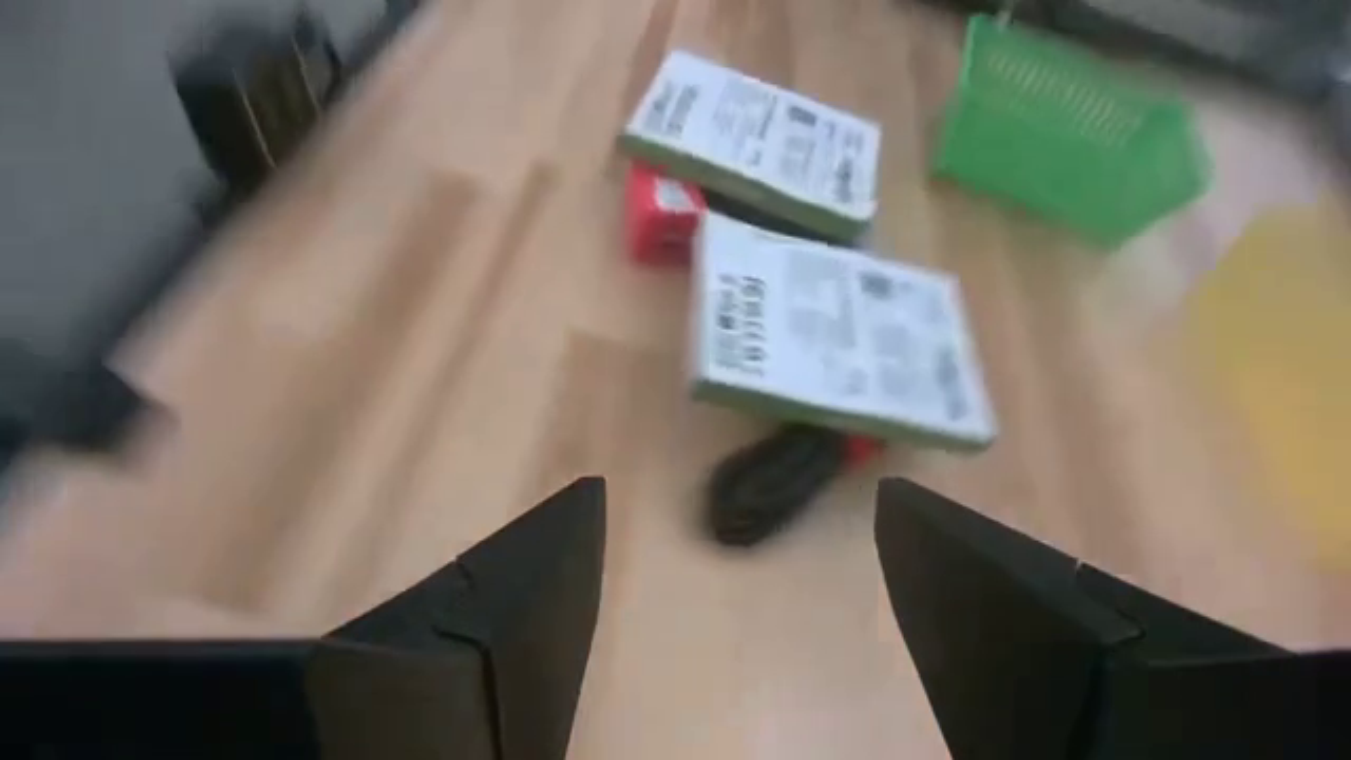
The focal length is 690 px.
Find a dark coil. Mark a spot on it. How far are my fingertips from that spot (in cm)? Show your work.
Where the fingertips would meet: at (747, 501), depth ≈ 10.9 cm
Dark coil: at (773, 478), depth ≈ 24.2 cm
Forward = object depth − fingertip depth = 24.2 − 10.9 = 13.3 cm
Right of the fingertips ≈ 2.2 cm
Down from the fingertips ≈ 1.5 cm
Distance = √(forward² + right² + down²) = √(13.3² + 2.2² + 1.5²) = 13.6 cm
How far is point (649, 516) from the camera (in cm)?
24.8
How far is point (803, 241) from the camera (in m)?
0.285
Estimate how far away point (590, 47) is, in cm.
41.3
